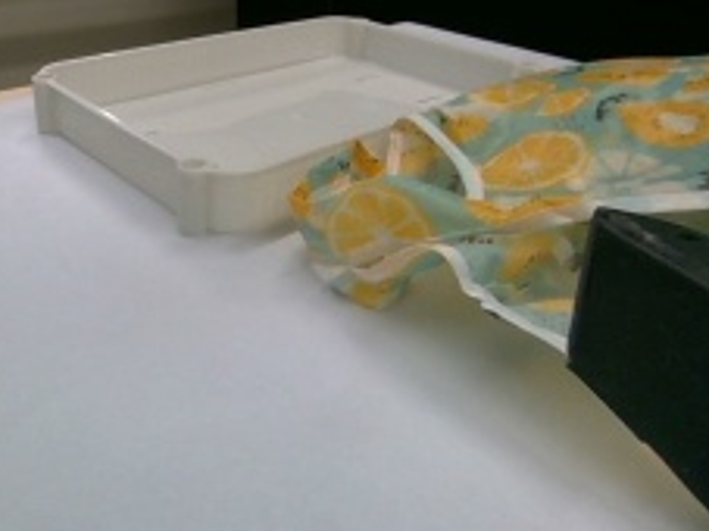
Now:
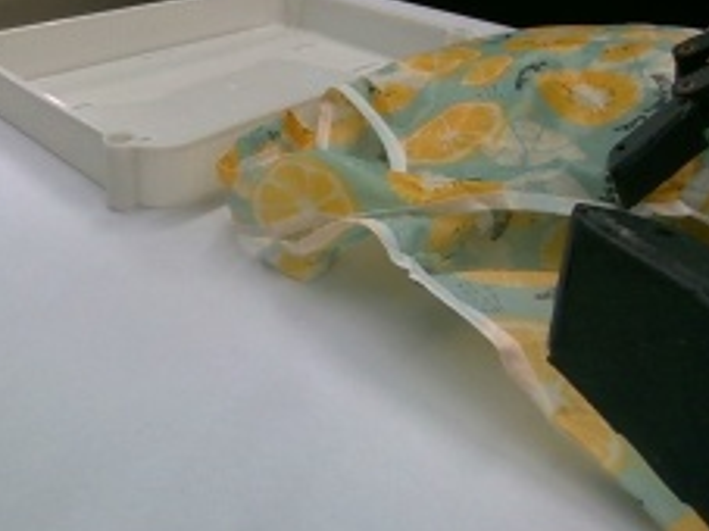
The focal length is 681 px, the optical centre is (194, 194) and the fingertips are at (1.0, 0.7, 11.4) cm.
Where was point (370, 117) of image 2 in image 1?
[444, 145]
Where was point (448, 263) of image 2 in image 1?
[523, 293]
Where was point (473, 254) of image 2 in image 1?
[550, 285]
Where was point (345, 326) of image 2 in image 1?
[419, 356]
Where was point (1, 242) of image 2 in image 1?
[73, 263]
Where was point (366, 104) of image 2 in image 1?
[440, 133]
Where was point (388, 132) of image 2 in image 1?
[464, 160]
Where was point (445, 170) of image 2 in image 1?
[524, 195]
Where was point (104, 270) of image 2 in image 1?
[176, 293]
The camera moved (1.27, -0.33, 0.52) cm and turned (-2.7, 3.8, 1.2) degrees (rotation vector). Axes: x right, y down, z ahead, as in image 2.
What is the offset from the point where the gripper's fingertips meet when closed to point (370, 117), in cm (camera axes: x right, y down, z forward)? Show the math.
Match in image 1: (444, 145)
Lens distortion: small
Corrected for the turn = (444, 145) rotated by (2.7, -3.8, -1.2) degrees = (394, 109)
Disparity in x = 394 - 370 = 24 px
Pixels from centre = 394 - 194 = 200 px
Depth = (focal length · move right - pixels from centre · move ahead) / disparity = (681 · 1.27 - 200 · 0.52) / 24 = (864.87 - 104) / 24 = 760.87 / 24 = 31.7 cm
Right of the camera = (x - centre x) · depth / focal length = (370 - 194) · 31.7 / 681 = 8.2 cm
Down from the camera = (y - centre y) · depth / focal length = (117 - 194) · 31.7 / 681 = -3.6 cm
Offset = (right, down, depth) - fingertips = (8.2, -3.6, 31.7) - (1.0, 0.7, 11.4) = (7.2, -4.3, 20.3) cm
Between the fingers? no
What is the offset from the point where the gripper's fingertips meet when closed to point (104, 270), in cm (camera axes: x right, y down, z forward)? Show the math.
Match in image 1: (176, 293)
Lens distortion: small
Corrected for the turn = (176, 293) rotated by (2.7, -3.8, -1.2) degrees = (133, 262)
Disparity in x = 133 - 104 = 29 px
Pixels from centre = 133 - 194 = -61 px
Depth = (focal length · move right - pixels from centre · move ahead) / disparity = (681 · 1.27 - (-61) · 0.52) / 29 = (864.87 - (-31.72)) / 29 = 896.59 / 29 = 30.9 cm
Right of the camera = (x - centre x) · depth / focal length = (104 - 194) · 30.9 / 681 = -4.1 cm
Down from the camera = (y - centre y) · depth / focal length = (270 - 194) · 30.9 / 681 = 3.4 cm
Offset = (right, down, depth) - fingertips = (-4.1, 3.4, 30.9) - (1.0, 0.7, 11.4) = (-5.1, 2.7, 19.5) cm
Between the fingers? no
